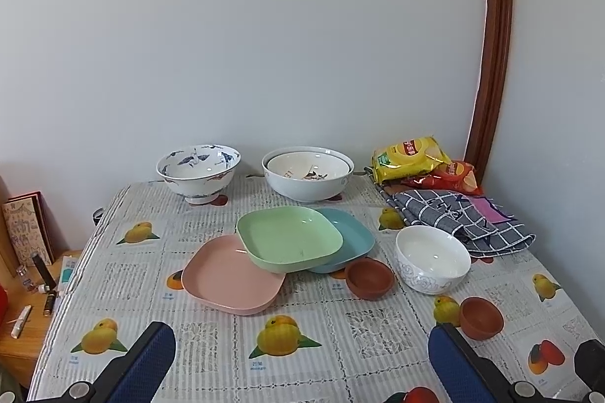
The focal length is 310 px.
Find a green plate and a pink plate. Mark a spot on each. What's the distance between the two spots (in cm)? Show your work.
Green plate: pixel (291, 238), depth ≈ 46.7 cm
Pink plate: pixel (229, 283), depth ≈ 42.5 cm
Offset in the image plane ≈ 10.8 cm
Depth offset = 46.7 - 42.5 = 4.2 cm
Total distance = √(offset in the image plane² + depth offset²) = √(10.8² + 4.2²) = 11.6 cm
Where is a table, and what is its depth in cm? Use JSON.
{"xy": [209, 394], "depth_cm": 29.1}
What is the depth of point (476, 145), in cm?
76.6
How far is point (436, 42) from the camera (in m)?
0.615
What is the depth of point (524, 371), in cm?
30.8
